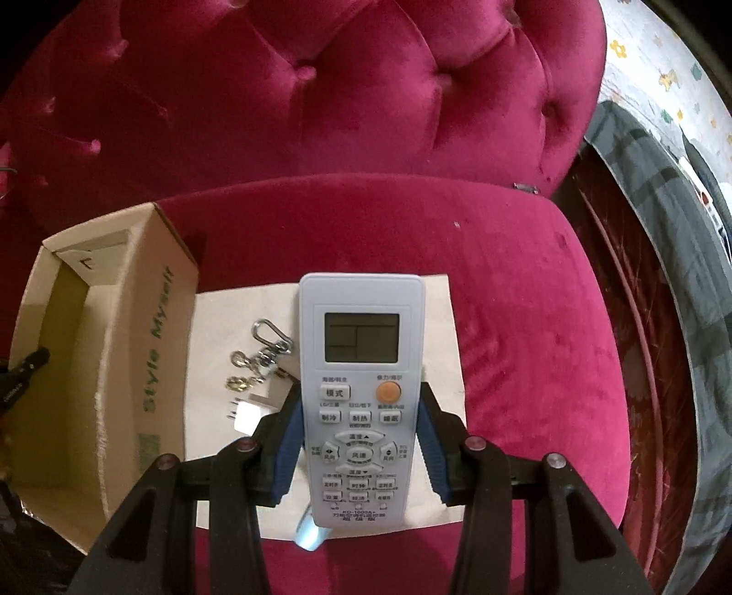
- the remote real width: 4.4 centimeters
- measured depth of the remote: 10.2 centimeters
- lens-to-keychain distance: 24.5 centimeters
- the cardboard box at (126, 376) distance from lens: 14.5 centimeters
